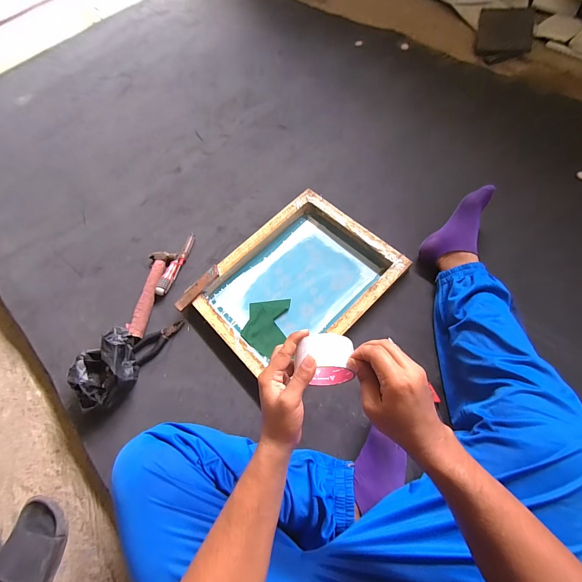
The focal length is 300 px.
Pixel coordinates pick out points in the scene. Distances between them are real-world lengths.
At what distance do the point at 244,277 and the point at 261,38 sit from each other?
3.691 feet

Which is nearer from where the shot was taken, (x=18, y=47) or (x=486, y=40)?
(x=486, y=40)

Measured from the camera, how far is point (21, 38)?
145.0 cm

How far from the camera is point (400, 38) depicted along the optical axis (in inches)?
46.11

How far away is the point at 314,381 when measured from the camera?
43.6 centimetres

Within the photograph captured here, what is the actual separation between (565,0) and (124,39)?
1808mm

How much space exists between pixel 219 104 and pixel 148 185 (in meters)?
0.42

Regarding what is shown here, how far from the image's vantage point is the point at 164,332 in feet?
2.49

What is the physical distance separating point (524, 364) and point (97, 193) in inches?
49.08

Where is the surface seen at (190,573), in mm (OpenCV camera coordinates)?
(-110, 310, 325)

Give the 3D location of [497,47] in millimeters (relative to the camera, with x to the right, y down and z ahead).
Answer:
(759, -892, 1087)

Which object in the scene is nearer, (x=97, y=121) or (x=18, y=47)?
(x=97, y=121)

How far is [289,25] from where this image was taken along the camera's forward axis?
4.252 ft

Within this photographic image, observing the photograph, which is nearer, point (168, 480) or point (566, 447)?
point (566, 447)

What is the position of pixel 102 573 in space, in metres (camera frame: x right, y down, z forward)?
(-0.369, 0.552, 0.579)

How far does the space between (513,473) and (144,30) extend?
199.4 cm

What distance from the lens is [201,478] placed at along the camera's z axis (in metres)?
0.50

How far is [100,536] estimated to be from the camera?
2.002 ft

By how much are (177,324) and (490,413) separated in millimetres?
696

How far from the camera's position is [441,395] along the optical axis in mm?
630

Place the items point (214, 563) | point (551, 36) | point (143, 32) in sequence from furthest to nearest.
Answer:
point (143, 32) → point (551, 36) → point (214, 563)

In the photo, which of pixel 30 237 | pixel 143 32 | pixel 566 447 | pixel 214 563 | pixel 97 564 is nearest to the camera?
pixel 214 563

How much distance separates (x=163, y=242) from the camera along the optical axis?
904 millimetres
